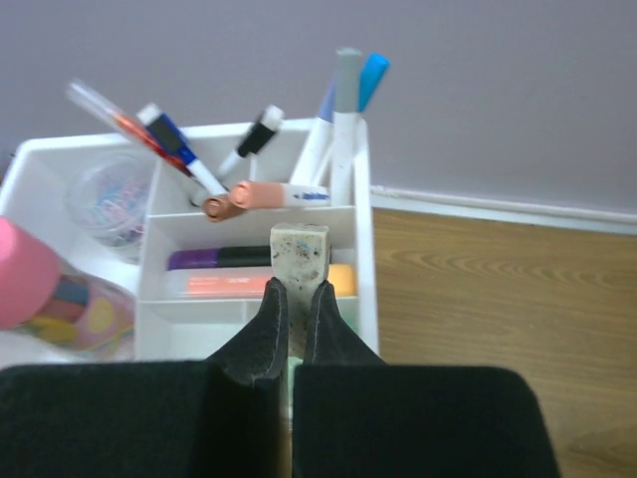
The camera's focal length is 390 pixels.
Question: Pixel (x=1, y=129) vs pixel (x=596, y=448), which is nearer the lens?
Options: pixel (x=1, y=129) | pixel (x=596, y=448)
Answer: pixel (x=596, y=448)

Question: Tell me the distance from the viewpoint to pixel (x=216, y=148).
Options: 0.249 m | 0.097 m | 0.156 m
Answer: 0.249 m

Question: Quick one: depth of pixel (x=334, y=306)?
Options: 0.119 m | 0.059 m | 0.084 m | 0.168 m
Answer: 0.119 m

